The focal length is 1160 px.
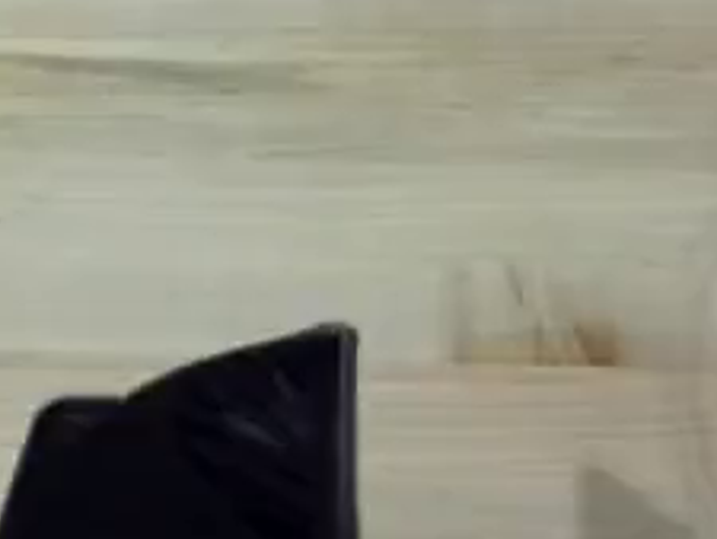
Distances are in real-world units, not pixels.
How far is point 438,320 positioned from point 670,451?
0.367 ft

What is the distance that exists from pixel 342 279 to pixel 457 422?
0.079 m

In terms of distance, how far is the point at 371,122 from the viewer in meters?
0.527

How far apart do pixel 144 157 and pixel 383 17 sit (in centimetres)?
13.0

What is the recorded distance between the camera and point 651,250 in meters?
0.514

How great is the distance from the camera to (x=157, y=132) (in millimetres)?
521

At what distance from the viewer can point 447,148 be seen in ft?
1.721

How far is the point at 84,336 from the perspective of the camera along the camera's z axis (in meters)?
0.493

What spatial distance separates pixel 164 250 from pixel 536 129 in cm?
17.7

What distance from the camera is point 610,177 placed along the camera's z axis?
0.523 meters

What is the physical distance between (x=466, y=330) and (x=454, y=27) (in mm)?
146

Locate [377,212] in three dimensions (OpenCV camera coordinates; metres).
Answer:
(0.009, -0.025, 0.514)

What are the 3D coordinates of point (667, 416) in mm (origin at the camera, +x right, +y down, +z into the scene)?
(131, 62, 492)

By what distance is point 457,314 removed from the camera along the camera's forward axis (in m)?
0.502

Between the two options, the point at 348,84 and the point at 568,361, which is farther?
the point at 348,84

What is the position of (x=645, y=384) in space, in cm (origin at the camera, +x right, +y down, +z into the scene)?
(12.3, 4.9, 49.6)

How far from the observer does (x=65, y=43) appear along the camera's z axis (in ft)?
1.748

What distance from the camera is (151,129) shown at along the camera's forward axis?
1.711 ft

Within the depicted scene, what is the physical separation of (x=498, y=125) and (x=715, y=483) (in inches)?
7.16

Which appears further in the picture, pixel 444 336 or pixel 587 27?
pixel 587 27

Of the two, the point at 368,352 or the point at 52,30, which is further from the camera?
the point at 52,30
